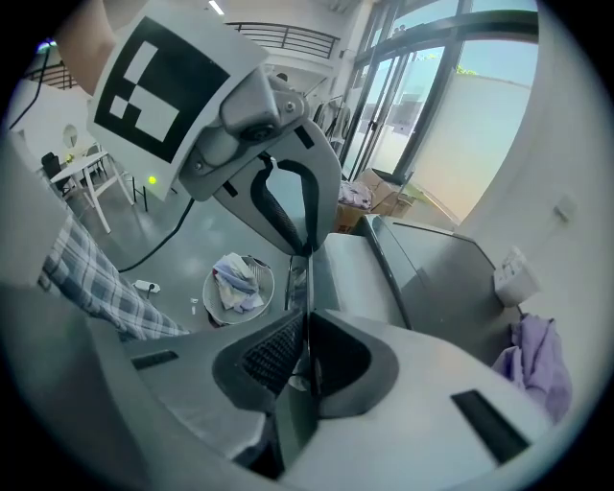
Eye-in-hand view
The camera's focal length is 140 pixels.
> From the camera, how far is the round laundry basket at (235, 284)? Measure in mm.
About 789 millimetres.
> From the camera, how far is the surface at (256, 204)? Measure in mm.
About 117 millimetres.
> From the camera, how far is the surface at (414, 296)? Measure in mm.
About 130 millimetres.
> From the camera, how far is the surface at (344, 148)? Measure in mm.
About 2716 millimetres.
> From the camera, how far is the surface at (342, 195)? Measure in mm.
About 1065 millimetres.
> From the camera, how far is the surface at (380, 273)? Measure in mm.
About 160 millimetres.
